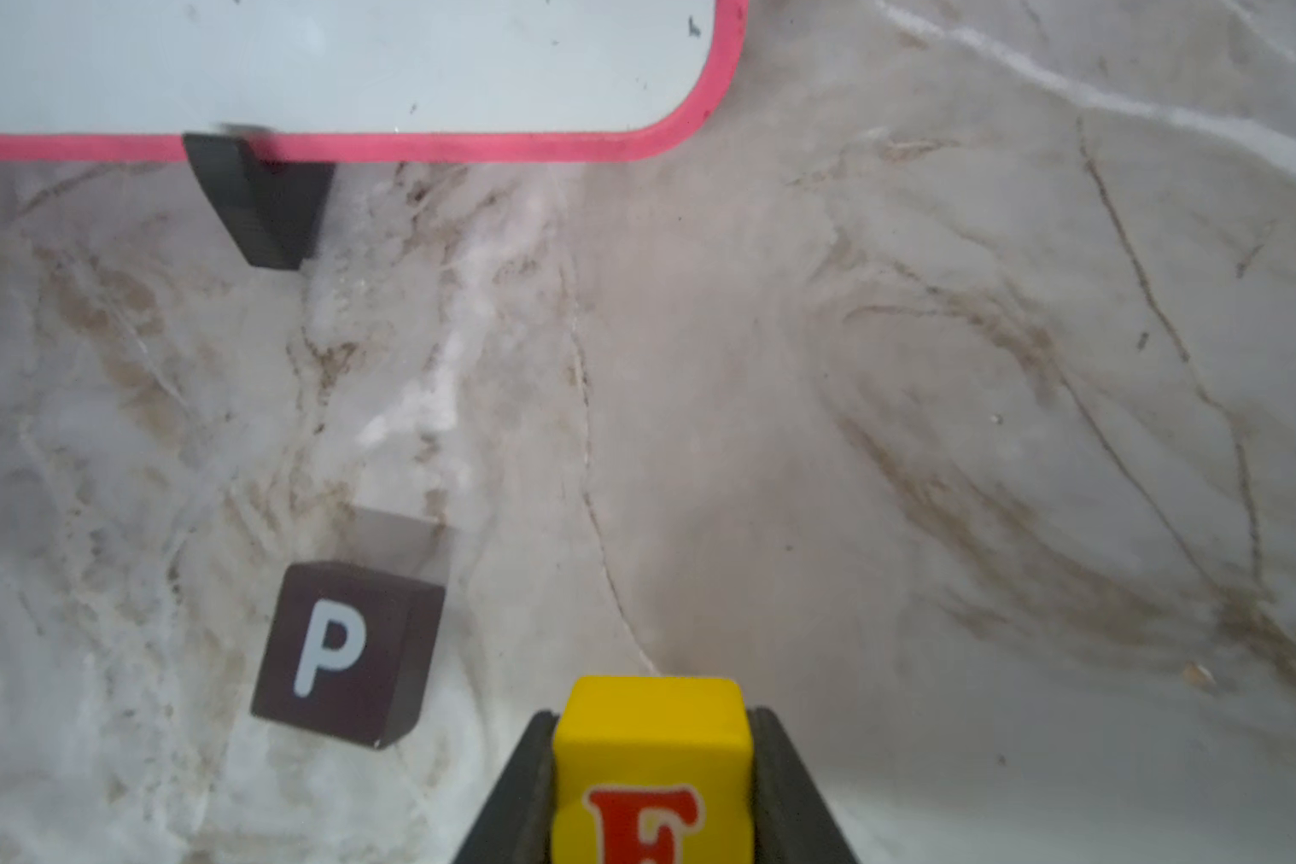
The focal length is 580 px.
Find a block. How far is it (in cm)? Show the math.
Position in the image: (355, 618)
Opposite edges: (270, 633), (428, 671)
Size in the image = √((428 − 270)² + (671 − 633)²) = 163 px
True size ≈ 3.3 cm
Distance = focal length × true size ÷ size in the image = 580 × 3.3 ÷ 163 = 11.7 cm
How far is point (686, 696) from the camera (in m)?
0.092
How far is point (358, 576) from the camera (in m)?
0.123
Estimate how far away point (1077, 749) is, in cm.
11.4
